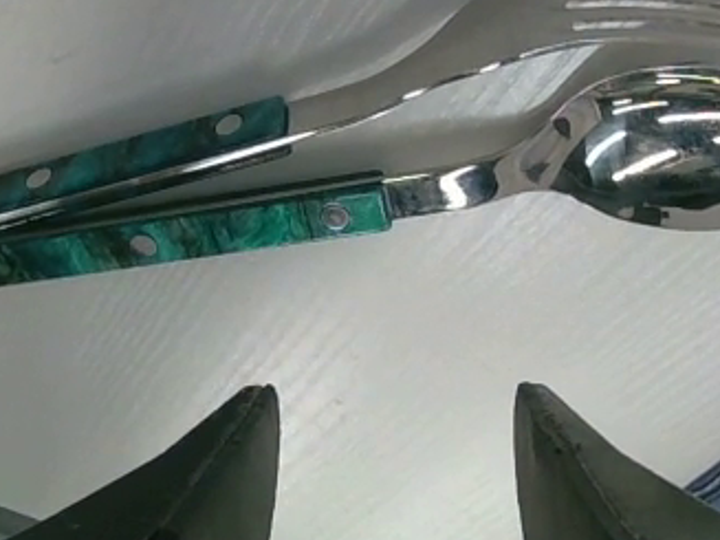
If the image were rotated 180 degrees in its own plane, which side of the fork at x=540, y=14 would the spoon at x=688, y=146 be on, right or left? Left
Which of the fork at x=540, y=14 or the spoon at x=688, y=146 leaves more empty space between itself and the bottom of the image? The fork
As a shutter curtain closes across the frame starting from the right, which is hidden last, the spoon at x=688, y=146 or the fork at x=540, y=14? The fork
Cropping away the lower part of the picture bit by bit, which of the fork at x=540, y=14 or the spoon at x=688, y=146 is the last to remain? The fork
